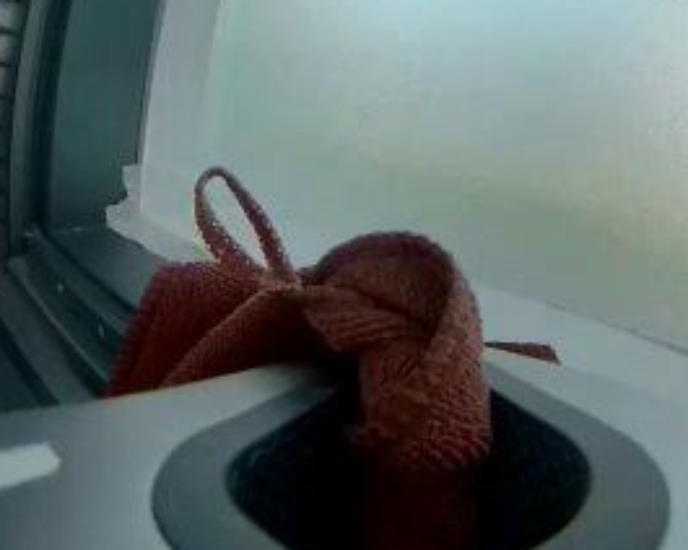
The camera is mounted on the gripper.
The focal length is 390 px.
* **camera range to point 455,489:** 3.2 inches
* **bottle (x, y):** Not in the image
* **cloth in frame:** Yep
